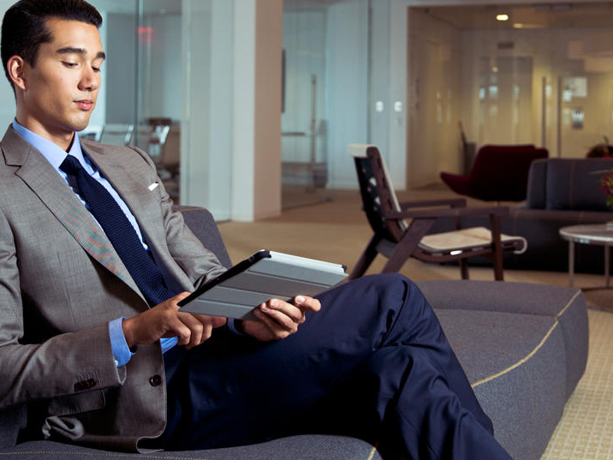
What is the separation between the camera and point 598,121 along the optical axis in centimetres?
1379

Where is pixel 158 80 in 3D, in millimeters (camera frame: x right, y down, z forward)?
(-1332, -1343, 7489)

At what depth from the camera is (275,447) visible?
4.94ft

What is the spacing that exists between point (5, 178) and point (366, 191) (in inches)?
135

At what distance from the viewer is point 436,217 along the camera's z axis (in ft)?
15.0

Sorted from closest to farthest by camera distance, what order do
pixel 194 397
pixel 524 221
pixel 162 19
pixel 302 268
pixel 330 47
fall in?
1. pixel 302 268
2. pixel 194 397
3. pixel 524 221
4. pixel 162 19
5. pixel 330 47

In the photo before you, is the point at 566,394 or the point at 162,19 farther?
the point at 162,19

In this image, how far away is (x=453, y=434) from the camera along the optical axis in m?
1.46

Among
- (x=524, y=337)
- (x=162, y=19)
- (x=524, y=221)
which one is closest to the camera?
(x=524, y=337)

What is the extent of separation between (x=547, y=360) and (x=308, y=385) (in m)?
1.12

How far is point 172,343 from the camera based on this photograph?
1.67 m

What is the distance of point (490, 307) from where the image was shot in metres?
3.02

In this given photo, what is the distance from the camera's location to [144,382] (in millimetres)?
1529

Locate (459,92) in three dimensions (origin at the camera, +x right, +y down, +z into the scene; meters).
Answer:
(2.64, -2.37, 14.54)

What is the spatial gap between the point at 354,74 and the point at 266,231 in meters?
5.47

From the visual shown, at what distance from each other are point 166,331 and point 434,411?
19.4 inches

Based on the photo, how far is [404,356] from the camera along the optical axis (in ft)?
5.10

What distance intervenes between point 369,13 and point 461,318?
35.4 ft

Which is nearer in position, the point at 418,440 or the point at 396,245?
the point at 418,440

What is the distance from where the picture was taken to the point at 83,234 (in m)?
1.54

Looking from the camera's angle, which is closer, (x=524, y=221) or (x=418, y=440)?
(x=418, y=440)

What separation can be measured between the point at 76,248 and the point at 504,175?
8.18 meters

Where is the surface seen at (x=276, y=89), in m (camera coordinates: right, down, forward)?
(-0.34, -1.57, 9.31)
